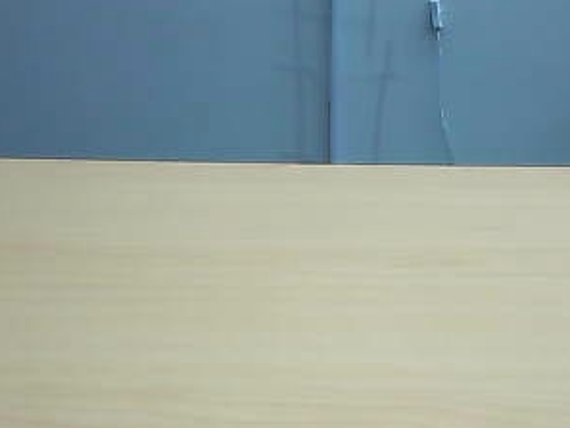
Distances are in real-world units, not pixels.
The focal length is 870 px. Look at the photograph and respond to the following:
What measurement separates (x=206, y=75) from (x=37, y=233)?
4.767ft

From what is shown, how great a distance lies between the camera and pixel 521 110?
1984mm

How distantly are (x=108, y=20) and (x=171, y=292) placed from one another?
1.583 m

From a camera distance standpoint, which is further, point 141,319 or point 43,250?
point 43,250

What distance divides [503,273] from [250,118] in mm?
1557

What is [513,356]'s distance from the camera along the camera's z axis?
448 mm

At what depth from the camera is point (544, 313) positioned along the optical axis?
1.607 feet

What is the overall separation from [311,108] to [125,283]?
1.524 m

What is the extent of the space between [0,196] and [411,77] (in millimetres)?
1425

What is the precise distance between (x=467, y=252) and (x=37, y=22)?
165.6 cm

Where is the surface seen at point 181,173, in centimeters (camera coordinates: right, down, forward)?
(-8.4, -3.2, 72.8)

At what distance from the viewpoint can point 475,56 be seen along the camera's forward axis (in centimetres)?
195.4

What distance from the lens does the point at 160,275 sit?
1.807 feet

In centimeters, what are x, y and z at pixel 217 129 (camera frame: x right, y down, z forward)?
(-15.5, -19.5, 207.9)

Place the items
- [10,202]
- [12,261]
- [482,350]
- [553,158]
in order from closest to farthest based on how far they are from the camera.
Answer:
1. [482,350]
2. [12,261]
3. [10,202]
4. [553,158]

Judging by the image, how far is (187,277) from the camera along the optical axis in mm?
547

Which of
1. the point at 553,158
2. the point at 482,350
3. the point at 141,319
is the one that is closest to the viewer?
the point at 482,350

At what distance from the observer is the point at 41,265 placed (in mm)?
568

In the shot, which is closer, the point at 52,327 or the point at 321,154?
the point at 52,327

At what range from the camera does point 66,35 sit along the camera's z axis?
2028 millimetres

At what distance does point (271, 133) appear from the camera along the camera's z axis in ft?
6.777

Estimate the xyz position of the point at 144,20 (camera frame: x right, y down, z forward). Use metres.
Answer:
(-0.304, -0.421, 2.000)

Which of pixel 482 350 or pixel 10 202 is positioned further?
pixel 10 202
